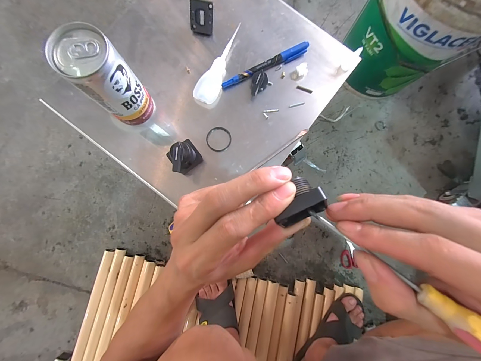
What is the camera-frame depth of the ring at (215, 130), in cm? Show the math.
Opposite edges: (205, 139), (231, 139)
Physical span across the line of sight ≈ 3.6 cm
Span in the image = 231 - 205 = 26 px
Focal length ≈ 210 px
Distance = focal length · physical span / span in the image = 210 · 3.6 / 26 = 29.1 cm
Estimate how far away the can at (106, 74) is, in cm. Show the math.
Opposite edges: (52, 32), (154, 112)
Physical span across the line of sight ≈ 14.3 cm
Span in the image = √((154 - 52)² + (112 - 32)²) = 130 px
Distance = focal length · physical span / span in the image = 210 · 14.3 / 130 = 23.1 cm
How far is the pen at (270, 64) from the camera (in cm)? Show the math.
Opposite edges: (222, 88), (309, 45)
Physical span across the line of sight ≈ 13.8 cm
Span in the image = √((309 - 222)² + (88 - 45)²) = 97 px
Distance = focal length · physical span / span in the image = 210 · 13.8 / 97 = 29.9 cm
